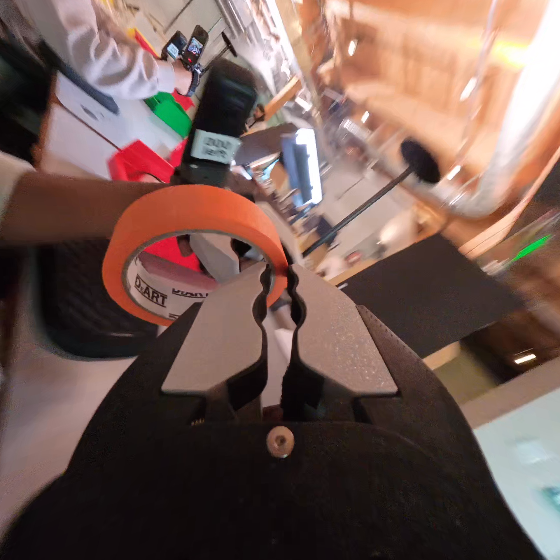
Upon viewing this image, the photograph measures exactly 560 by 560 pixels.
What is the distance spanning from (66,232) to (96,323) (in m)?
0.11

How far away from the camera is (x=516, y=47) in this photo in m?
1.81

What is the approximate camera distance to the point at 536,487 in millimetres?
3070

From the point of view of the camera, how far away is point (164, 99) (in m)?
1.24

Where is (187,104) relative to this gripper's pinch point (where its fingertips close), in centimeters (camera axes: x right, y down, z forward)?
(-66.2, -125.3, 154.2)

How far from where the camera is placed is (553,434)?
3139 millimetres

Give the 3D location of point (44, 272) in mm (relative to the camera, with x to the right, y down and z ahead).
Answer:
(-252, -8, 251)

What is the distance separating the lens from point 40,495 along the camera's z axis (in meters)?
0.16

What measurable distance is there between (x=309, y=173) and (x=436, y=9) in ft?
9.62

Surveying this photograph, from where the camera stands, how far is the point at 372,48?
3.64m

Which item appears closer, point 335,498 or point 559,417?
point 335,498

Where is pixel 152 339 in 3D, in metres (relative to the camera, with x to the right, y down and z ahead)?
(-0.164, 0.078, 0.304)

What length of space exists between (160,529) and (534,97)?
8.492 ft

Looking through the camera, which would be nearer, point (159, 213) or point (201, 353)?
point (201, 353)

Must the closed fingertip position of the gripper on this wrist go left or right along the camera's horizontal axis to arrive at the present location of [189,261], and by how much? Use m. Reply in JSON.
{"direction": "left", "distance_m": 0.190}

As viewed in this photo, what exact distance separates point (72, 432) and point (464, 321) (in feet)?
2.46

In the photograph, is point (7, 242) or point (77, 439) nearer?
point (77, 439)

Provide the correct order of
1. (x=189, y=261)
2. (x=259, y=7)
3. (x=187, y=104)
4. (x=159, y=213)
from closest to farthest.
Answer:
1. (x=159, y=213)
2. (x=189, y=261)
3. (x=187, y=104)
4. (x=259, y=7)

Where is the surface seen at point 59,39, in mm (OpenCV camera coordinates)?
(-510, -557, 544)

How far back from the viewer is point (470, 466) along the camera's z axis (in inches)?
1.96

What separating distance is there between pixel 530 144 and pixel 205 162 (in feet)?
9.20

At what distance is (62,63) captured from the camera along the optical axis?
583mm

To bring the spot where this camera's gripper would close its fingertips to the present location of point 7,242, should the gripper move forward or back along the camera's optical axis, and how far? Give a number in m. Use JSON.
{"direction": "forward", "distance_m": 0.095}

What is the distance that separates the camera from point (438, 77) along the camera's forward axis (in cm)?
301.0

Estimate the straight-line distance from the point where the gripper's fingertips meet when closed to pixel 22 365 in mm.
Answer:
239

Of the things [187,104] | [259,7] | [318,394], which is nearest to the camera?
[318,394]

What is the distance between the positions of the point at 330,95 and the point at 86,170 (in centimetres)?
565.8
